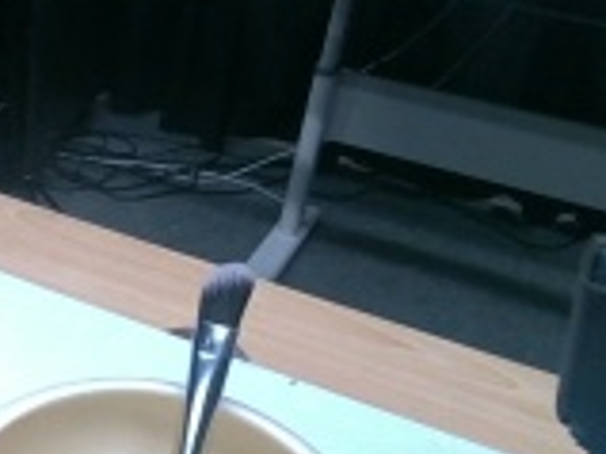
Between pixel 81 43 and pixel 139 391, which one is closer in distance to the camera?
pixel 139 391

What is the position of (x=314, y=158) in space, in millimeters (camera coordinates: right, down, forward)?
(16, -138, 1712)

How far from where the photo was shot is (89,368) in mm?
340

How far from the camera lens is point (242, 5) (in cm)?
199.5

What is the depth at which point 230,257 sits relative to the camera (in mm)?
1725

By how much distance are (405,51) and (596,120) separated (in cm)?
37.7

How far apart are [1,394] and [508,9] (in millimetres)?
1573

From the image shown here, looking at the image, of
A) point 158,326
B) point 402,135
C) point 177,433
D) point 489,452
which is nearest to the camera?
point 177,433

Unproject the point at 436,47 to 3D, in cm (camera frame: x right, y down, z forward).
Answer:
(25.7, -36.2, 177.5)

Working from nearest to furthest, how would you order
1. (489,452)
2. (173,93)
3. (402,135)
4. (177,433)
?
1. (177,433)
2. (489,452)
3. (402,135)
4. (173,93)

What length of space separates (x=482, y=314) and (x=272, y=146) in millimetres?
706

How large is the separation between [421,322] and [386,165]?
0.55 meters

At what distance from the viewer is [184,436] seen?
182 mm

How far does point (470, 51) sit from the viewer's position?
1762 mm

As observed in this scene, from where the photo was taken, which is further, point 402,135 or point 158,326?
point 402,135

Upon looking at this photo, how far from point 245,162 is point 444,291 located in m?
0.62

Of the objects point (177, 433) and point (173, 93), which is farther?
point (173, 93)

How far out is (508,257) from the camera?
197.2 cm

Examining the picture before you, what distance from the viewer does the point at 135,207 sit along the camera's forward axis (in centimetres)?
181.5

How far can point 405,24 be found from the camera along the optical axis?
177.1 cm

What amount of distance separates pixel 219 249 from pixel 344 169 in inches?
19.65

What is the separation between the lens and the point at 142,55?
2122mm

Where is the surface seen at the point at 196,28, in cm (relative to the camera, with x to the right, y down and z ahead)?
(-26.5, -49.3, 205.3)
